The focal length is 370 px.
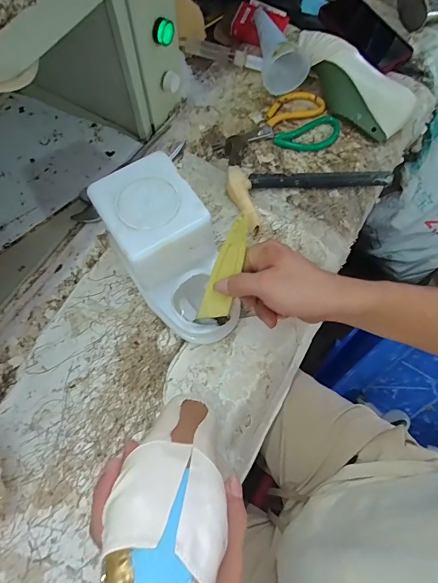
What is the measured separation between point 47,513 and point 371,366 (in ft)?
2.787

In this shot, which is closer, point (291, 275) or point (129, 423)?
point (291, 275)

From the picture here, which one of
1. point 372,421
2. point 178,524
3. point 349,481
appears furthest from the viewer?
point 372,421

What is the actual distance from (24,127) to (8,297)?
260 mm

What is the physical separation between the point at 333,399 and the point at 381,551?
314 mm

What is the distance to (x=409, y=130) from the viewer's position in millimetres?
588

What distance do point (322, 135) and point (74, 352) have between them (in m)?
0.470

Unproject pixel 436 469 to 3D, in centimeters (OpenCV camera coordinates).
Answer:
(28.2, 23.1, 48.1)

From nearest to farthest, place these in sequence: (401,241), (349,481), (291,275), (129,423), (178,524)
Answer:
(178,524) → (291,275) → (129,423) → (349,481) → (401,241)

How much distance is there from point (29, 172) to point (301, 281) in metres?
0.419

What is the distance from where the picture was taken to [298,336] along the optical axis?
48.1 centimetres

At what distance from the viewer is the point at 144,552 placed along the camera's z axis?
0.690 ft

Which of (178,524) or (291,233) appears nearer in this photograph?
(178,524)

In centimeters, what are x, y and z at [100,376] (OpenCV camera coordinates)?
(-14.0, 10.0, 43.8)

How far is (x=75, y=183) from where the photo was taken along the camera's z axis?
1.707ft

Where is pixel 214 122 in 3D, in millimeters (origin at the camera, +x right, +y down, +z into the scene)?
(-6, -259, 570)

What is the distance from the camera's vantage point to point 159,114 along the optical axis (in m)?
0.560

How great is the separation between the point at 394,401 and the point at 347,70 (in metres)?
0.848

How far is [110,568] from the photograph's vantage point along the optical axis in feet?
0.667

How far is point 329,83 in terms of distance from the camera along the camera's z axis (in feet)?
1.816

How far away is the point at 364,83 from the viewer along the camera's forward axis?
52.4 centimetres

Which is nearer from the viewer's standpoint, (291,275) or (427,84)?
(291,275)

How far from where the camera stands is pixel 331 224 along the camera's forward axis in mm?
515
